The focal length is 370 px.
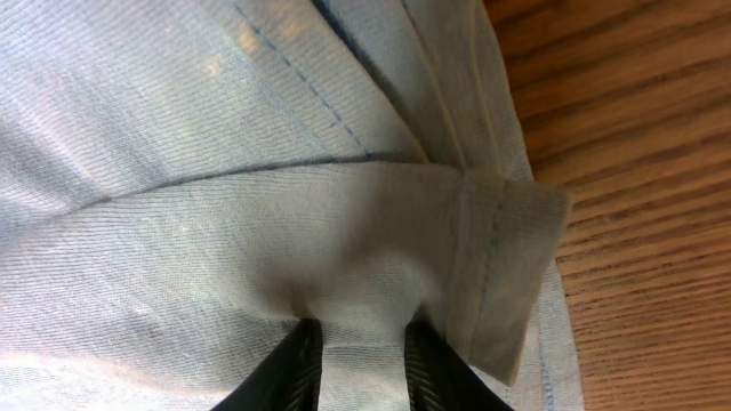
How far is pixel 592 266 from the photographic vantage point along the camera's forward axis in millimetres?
83

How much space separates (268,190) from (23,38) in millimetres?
50

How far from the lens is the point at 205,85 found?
0.215ft

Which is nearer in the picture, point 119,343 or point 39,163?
point 39,163

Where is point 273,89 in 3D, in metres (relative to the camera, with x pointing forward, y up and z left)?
(0.065, 0.020, 0.016)

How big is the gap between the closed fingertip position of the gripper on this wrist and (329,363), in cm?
1.4

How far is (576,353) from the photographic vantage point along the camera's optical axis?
9.4 cm

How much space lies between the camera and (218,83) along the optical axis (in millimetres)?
65

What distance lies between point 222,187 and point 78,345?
0.07 metres

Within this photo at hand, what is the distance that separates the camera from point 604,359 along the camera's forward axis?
0.320 feet

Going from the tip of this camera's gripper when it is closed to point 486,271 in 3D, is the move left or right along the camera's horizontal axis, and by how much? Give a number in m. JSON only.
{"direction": "right", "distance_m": 0.027}

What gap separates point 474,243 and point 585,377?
60 millimetres

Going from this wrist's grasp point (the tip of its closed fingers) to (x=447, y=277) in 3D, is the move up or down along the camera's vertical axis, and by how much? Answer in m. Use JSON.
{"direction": "up", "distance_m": 0.019}

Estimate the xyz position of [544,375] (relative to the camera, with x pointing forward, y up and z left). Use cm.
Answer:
(9.9, -4.6, -4.9)

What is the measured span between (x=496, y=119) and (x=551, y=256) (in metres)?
0.03

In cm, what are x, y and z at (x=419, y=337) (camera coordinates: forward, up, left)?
(8.1, -2.9, -1.3)

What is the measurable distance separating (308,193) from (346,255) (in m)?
0.02

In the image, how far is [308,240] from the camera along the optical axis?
79mm

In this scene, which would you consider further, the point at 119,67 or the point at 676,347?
the point at 676,347

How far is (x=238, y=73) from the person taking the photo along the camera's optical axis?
0.211 ft

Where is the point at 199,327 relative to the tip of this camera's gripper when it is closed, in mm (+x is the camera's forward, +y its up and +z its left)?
(0, 3, 42)

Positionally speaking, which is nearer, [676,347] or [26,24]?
[26,24]

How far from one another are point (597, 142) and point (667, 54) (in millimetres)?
17

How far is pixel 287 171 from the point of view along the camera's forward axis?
0.07 m

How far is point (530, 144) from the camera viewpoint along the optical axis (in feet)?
0.23
